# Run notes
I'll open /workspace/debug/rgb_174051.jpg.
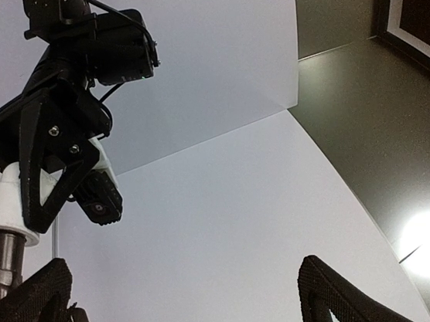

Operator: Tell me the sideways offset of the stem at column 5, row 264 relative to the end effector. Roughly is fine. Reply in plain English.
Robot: I'd say 0.10 m to the left.
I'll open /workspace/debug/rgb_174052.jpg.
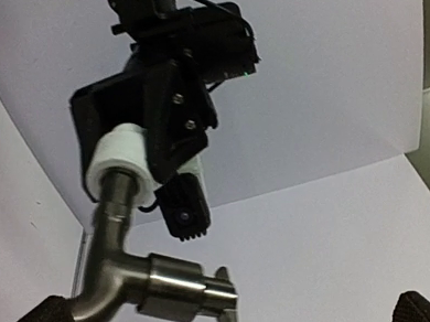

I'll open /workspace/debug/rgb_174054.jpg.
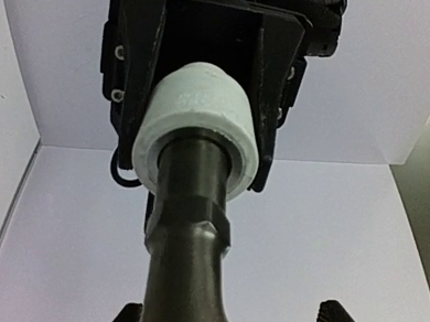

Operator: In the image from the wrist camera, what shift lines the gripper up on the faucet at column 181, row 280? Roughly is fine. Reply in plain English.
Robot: Adjust 0.01 m to the left and 0.03 m up.
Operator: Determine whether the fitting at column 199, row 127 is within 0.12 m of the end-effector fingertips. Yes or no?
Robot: Yes.
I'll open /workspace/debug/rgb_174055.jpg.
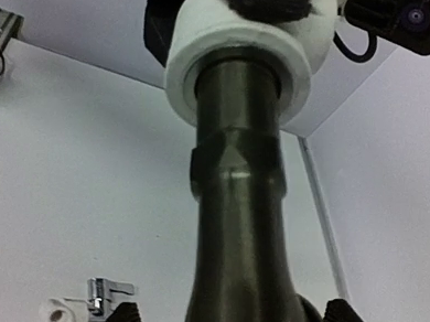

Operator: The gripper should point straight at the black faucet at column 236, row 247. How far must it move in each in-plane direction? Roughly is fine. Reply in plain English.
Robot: That's 0.00 m to the left and 0.04 m up.
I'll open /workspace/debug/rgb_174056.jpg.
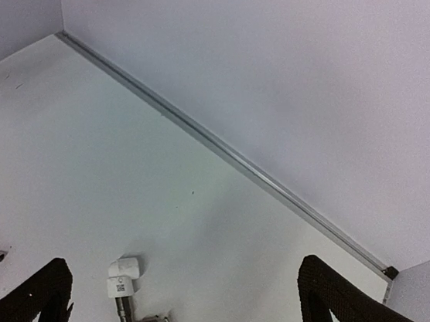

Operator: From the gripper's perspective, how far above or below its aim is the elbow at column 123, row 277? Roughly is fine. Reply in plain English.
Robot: 0.26 m down in the wrist view.
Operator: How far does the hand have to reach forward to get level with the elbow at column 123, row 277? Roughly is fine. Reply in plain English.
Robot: 0.17 m in the pointing direction.
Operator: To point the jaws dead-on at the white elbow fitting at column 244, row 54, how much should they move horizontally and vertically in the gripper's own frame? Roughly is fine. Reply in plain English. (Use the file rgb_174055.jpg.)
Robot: 0.00 m to the right and 0.06 m up should do it.
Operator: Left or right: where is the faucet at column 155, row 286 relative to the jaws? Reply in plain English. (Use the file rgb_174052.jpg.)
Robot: It's left for the faucet at column 155, row 286.
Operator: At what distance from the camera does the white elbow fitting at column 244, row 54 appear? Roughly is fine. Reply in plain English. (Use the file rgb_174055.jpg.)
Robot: About 0.09 m.
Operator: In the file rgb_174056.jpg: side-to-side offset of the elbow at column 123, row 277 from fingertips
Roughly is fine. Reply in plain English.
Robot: For the elbow at column 123, row 277: 0.10 m to the left.
